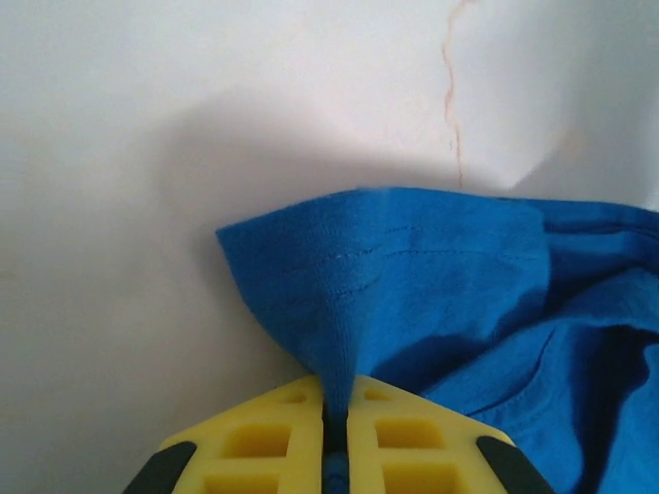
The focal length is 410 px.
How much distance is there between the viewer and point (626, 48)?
0.202 metres

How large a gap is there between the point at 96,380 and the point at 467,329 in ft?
0.304

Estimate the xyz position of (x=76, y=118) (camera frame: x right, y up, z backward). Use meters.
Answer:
(-0.046, 0.023, -0.073)

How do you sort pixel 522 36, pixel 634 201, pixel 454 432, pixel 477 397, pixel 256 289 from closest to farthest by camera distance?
pixel 454 432, pixel 256 289, pixel 477 397, pixel 522 36, pixel 634 201

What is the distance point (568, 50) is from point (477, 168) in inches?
3.32

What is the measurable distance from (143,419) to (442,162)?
0.106 m

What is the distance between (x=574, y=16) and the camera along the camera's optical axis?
17.4 cm

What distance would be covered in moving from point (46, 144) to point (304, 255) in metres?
0.051

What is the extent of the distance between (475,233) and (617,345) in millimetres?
79

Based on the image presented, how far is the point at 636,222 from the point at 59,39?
0.189 m

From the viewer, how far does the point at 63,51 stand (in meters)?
0.072

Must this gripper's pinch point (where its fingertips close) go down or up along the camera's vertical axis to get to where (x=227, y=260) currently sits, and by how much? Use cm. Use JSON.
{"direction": "up", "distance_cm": 3.2}

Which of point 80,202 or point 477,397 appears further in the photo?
point 477,397

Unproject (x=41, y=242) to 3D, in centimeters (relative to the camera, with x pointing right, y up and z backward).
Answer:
(-5.1, 0.1, -7.1)

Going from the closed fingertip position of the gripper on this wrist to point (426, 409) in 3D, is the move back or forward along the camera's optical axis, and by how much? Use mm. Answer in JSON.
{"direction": "back", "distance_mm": 20}

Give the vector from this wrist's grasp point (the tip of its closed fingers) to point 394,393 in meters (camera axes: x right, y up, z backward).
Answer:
(0.011, 0.006, 0.014)

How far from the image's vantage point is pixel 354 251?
0.288 feet

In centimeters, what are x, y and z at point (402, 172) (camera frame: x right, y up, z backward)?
(2.1, 2.2, -11.8)

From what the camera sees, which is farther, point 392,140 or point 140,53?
point 392,140

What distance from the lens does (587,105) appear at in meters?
0.180

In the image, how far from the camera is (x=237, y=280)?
87mm

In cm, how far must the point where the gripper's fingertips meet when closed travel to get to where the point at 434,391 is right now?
2.9

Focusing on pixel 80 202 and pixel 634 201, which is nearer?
pixel 80 202

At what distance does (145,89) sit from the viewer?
8.0 cm

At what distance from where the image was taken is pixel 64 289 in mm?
72

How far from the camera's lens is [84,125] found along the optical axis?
7.4 cm

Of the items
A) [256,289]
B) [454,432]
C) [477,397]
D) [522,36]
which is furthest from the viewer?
[522,36]
